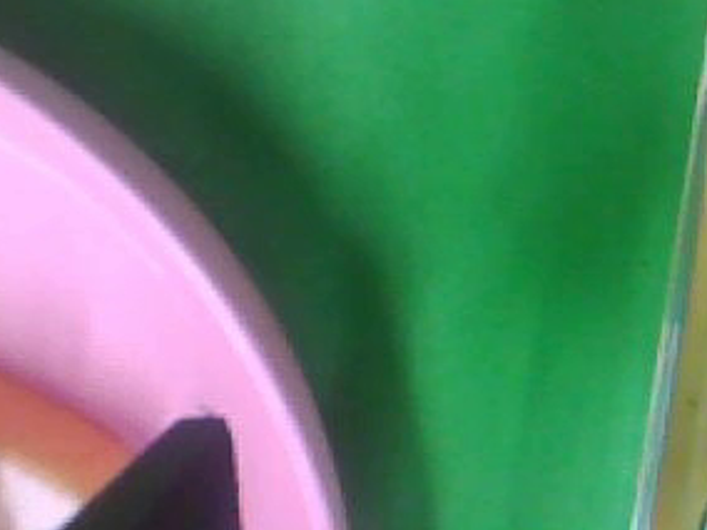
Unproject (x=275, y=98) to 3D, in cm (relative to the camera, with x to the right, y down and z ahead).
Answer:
(-1.4, -2.9, 21.7)

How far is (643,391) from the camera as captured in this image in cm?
21.7

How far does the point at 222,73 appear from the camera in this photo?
21.8cm

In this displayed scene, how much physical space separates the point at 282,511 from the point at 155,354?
3.5 centimetres

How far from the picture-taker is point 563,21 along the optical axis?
20.4 centimetres

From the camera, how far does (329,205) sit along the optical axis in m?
0.220

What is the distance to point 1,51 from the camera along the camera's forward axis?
0.209 m

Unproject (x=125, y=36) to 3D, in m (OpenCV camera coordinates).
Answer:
(-0.039, -0.040, 0.220)

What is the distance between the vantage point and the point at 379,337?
0.735 ft

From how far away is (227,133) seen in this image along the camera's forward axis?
0.220 meters

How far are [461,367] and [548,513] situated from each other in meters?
0.031

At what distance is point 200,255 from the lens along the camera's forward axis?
0.625 ft

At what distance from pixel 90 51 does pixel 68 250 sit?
0.114 ft

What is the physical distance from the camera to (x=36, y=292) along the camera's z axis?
228 millimetres

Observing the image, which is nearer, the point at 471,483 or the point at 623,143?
the point at 623,143

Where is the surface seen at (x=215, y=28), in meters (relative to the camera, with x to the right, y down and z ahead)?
(-0.024, -0.041, 0.216)

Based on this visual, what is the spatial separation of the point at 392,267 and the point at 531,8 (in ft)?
0.169

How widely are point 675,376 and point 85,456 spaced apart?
0.334 ft

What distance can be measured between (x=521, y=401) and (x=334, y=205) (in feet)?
0.158
